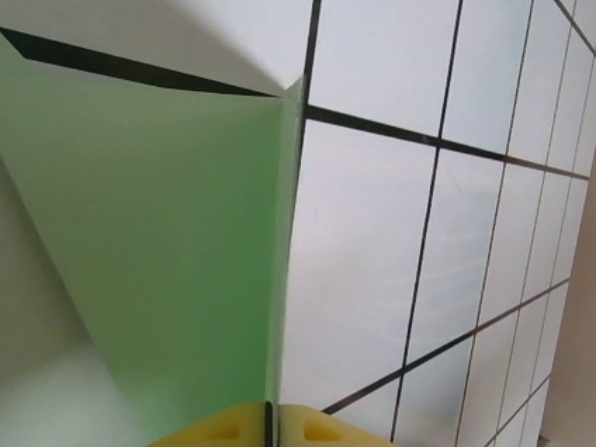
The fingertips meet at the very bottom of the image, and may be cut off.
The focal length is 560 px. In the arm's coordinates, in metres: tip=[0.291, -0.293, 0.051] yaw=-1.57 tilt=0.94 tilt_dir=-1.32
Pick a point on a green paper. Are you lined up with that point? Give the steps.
Green paper: pixel (156, 191)
Where the gripper would land if lowered vertically: (122, 363)
Gap right in the image ≈ 0.011 m
Gap up in the image ≈ 0.035 m
Image right, in the arm's axes = (cos(yaw), sin(yaw)) = (cos(-1.57), sin(-1.57)) = (0.001, -1.000)
Image up, in the arm's axes = (-sin(yaw), cos(yaw)) = (1.000, 0.001)
Move = gap right * image right + gap up * image up = 0.011 * (0.001, -1.000) + 0.035 * (1.000, 0.001) = (0.035, -0.011) m
Target = tip + move = (0.291, -0.293) + (0.035, -0.011) = (0.326, -0.304) m
Distance to move = sqrt(0.035^2 + (-0.011)^2) = 0.037 m
Lined up (within 0.02 m)? 0.037 >= 0.02, so no
